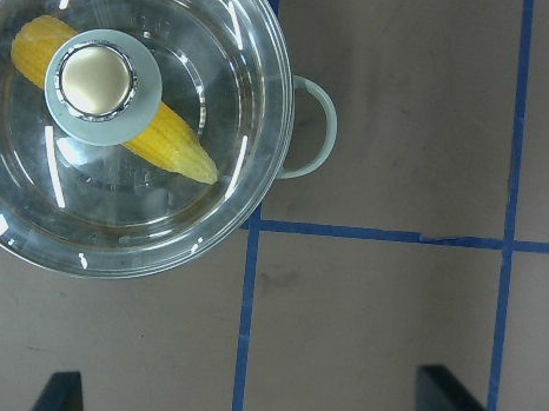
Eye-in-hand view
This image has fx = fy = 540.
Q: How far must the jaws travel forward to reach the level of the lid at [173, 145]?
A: Looks like 25.4 cm.
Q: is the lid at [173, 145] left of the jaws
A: yes
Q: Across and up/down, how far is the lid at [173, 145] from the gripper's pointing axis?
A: Go 3.6 cm left and 5.9 cm up.
